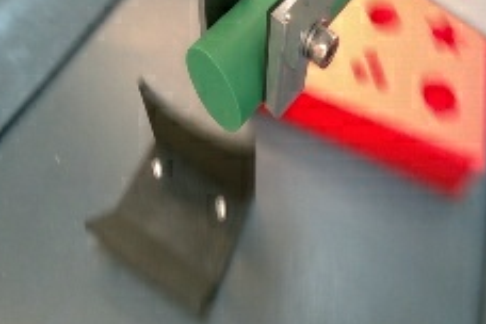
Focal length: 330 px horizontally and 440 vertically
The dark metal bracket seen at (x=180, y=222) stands 0.057 m high.
